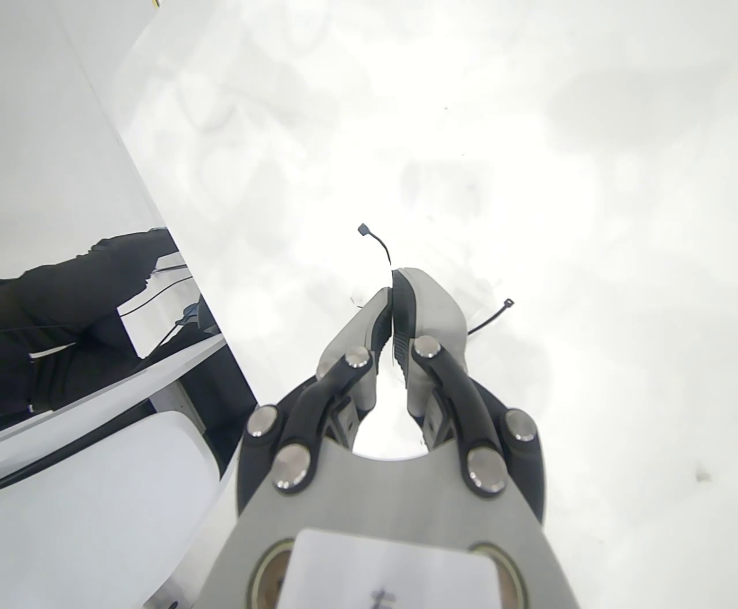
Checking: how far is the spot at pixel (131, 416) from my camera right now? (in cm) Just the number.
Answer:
33.4
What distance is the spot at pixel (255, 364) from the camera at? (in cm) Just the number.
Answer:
31.2
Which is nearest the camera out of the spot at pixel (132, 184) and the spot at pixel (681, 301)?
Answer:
spot at pixel (681, 301)
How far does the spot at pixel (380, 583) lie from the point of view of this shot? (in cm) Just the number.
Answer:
4.3
